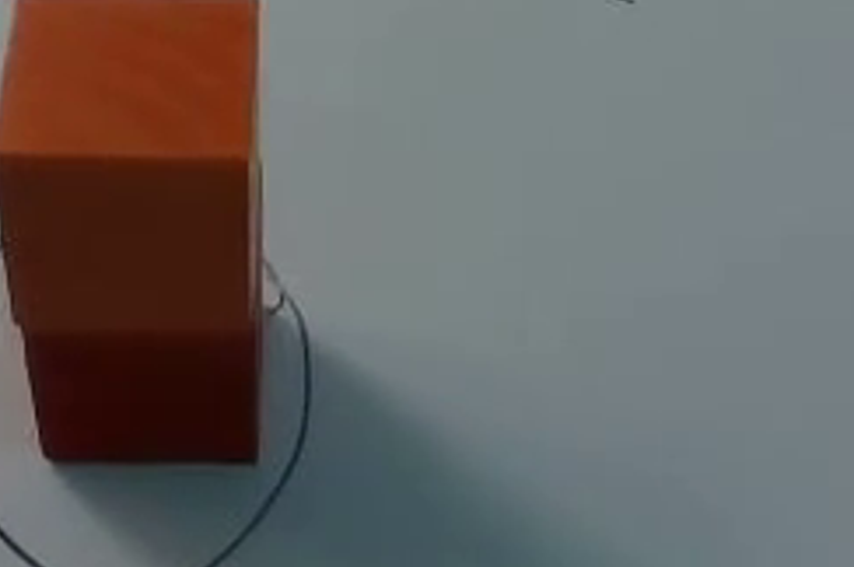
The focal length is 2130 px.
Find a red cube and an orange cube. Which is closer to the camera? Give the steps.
Red cube: at (141, 393), depth ≈ 45.3 cm
Orange cube: at (127, 152), depth ≈ 39.5 cm
Depths: 39.5 < 45.3
Closer to the camera: orange cube
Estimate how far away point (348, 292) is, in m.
0.51
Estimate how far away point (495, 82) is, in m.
0.56
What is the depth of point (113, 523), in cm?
46.5
